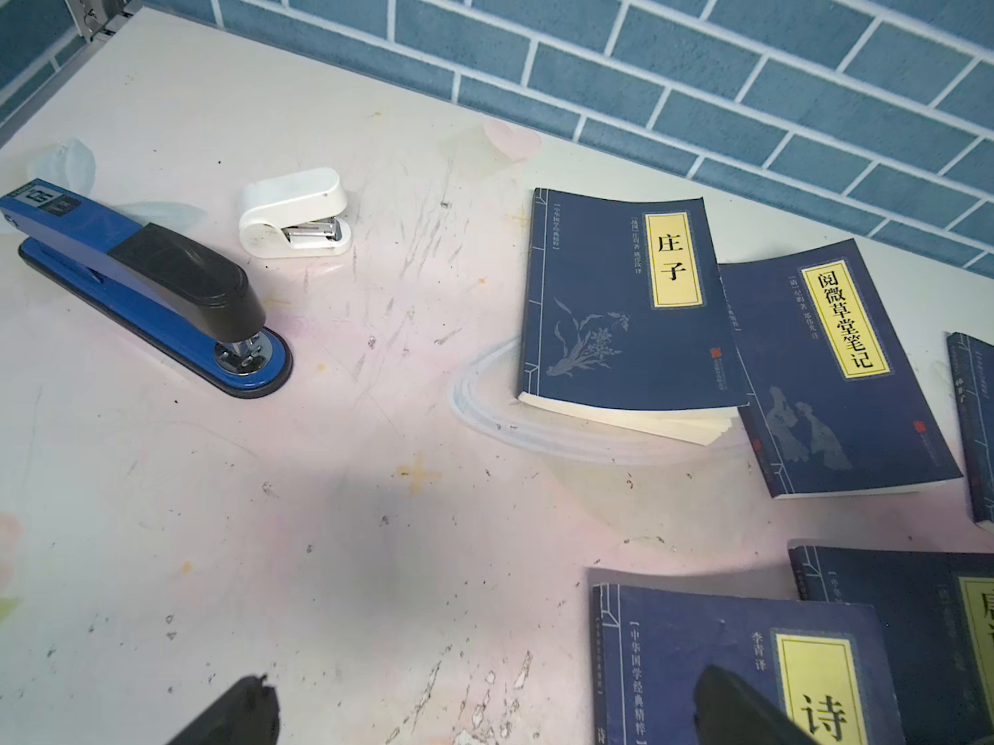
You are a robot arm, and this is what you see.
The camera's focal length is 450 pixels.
Query: The small white stapler doesn't move. Which way, right or left, does the dark blue book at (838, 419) need to travel in the image to reach it?
Result: Left
Query: quick one: in the image, would the dark blue book go down or up to get to the small white stapler?
Result: Up
